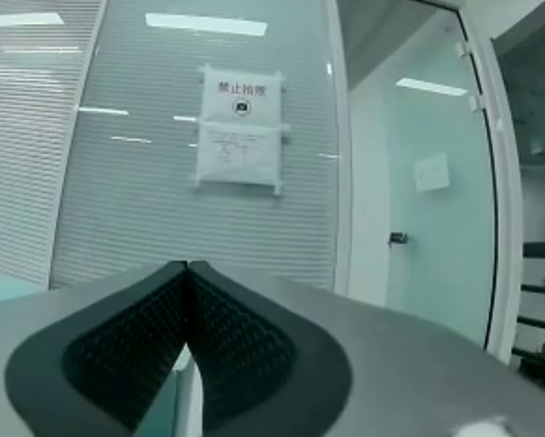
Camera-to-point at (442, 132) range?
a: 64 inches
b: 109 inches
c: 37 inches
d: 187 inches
a
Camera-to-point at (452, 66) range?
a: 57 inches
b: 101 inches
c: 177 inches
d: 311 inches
a
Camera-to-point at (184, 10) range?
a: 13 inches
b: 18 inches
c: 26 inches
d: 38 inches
d
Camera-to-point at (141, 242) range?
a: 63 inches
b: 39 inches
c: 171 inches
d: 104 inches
b
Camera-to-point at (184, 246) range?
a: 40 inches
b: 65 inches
a
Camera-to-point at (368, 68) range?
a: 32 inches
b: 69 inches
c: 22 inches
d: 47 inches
b
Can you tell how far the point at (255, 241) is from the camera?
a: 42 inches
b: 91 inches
a
